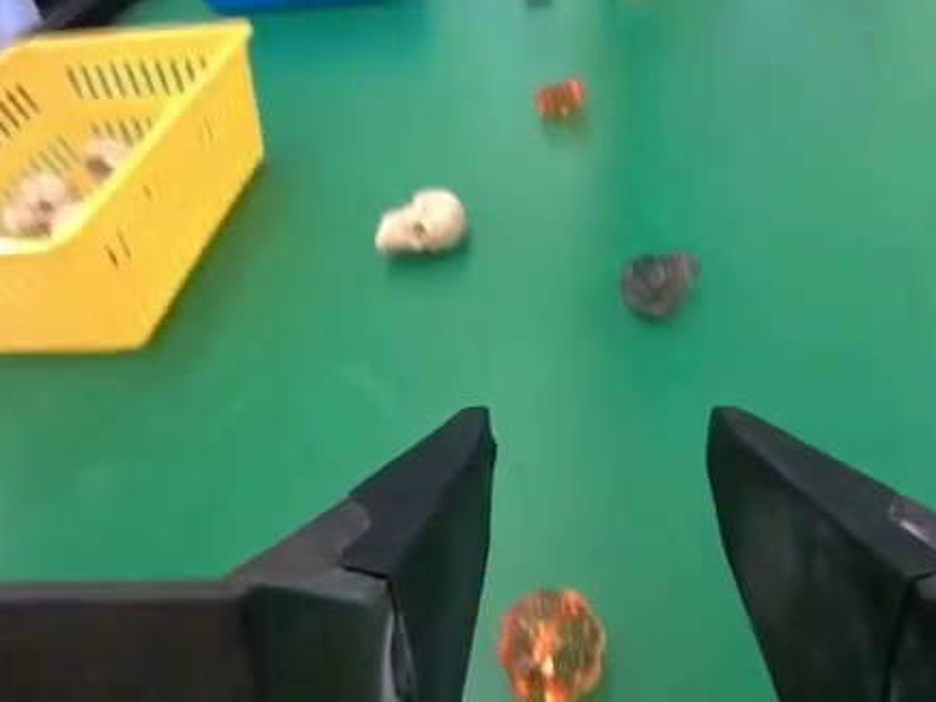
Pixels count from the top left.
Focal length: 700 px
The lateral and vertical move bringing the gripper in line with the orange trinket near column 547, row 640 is 0.8cm to the left and 7.2cm down.
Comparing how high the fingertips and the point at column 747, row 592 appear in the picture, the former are higher.
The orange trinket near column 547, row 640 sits 16.4cm from the camera.
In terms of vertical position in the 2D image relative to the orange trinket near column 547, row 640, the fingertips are further up.
